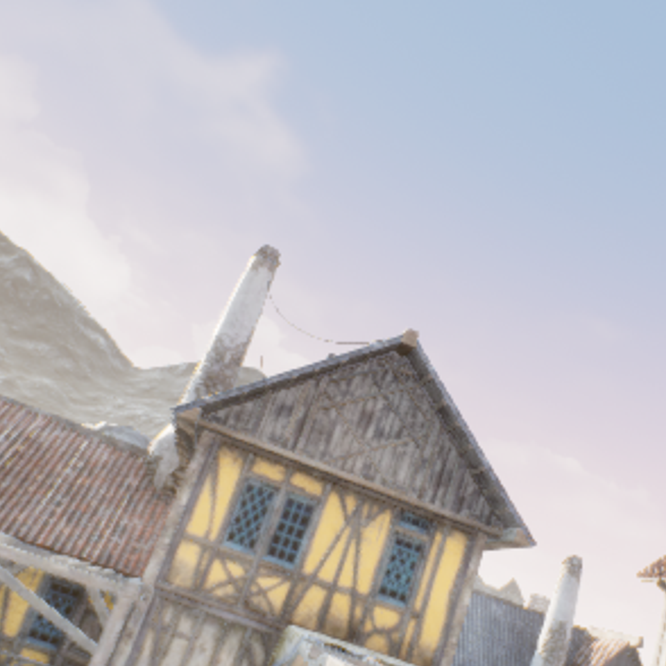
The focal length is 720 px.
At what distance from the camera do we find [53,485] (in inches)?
654

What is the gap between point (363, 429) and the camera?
45.6 ft

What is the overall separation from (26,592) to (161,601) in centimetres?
223

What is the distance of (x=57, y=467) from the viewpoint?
56.0 ft

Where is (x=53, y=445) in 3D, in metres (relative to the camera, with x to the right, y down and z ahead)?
(-6.57, 2.83, 17.52)

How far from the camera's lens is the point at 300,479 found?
1365cm

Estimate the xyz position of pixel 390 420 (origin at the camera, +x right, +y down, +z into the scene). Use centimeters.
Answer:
(117, 183, 1407)

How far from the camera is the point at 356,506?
1364 cm

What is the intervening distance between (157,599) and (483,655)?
15875 millimetres

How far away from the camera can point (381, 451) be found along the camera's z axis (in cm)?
1384

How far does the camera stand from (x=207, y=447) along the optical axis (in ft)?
44.5

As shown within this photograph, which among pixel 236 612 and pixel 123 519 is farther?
pixel 123 519

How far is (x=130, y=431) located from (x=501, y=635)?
1556 cm

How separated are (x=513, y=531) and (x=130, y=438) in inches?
664

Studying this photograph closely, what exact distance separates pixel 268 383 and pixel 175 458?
571 cm

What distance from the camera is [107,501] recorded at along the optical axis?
54.7ft

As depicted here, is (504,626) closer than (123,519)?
No

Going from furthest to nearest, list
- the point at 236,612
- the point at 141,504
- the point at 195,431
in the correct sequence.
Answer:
the point at 141,504
the point at 195,431
the point at 236,612

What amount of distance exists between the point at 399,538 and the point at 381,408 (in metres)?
2.53

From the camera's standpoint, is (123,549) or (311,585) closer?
(311,585)

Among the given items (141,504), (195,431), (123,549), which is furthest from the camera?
(141,504)

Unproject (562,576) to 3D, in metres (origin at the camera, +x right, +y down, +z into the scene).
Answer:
(8.19, 8.80, 24.40)

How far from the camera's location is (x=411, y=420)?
46.4ft
